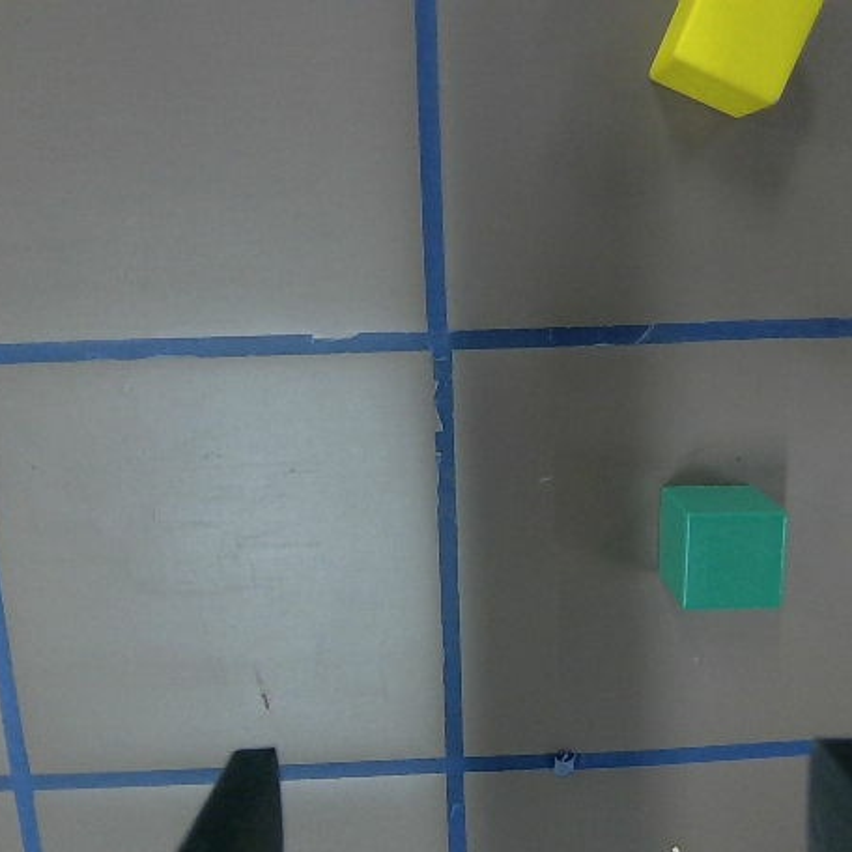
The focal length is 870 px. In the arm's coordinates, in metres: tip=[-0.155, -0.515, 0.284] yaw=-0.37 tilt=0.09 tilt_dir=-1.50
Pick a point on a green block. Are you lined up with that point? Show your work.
Green block: at (722, 544)
Where the gripper would land: (476, 456)
Error right in the picture ≈ 0.114 m
Error up in the picture ≈ -0.037 m
Picture right, in the arm's axes = (cos(yaw), sin(yaw)) = (cos(-0.37), sin(-0.37)) = (0.932, -0.362)
Picture up, in the arm's axes = (-sin(yaw), cos(yaw)) = (0.362, 0.932)
Move = error right · picture right + error up · picture up = 0.114 · (0.932, -0.362) + (-0.037) · (0.362, 0.932) = (0.093, -0.076) m
New position = tip + move = (-0.155, -0.515) + (0.093, -0.076) = (-0.062, -0.591) m
Length of the move = √(0.093² + (-0.076)²) = 0.120 m
Lined up (within 0.02 m)? 0.120 ≥ 0.02, so no
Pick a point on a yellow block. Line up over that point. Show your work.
Yellow block: at (738, 47)
Where the gripper would land: (476, 456)
Error right in the picture ≈ 0.111 m
Error up in the picture ≈ 0.181 m
Picture right, in the arm's axes = (cos(yaw), sin(yaw)) = (cos(-0.37), sin(-0.37)) = (0.932, -0.362)
Picture up, in the arm's axes = (-sin(yaw), cos(yaw)) = (0.362, 0.932)
Move = error right · picture right + error up · picture up = 0.111 · (0.932, -0.362) + 0.181 · (0.362, 0.932) = (0.169, 0.129) m
New position = tip + move = (-0.155, -0.515) + (0.169, 0.129) = (0.014, -0.386) m
Length of the move = √(0.169² + 0.129²) = 0.213 m
Lined up before moving (within 0.02 m)? 0.213 ≥ 0.02, so no
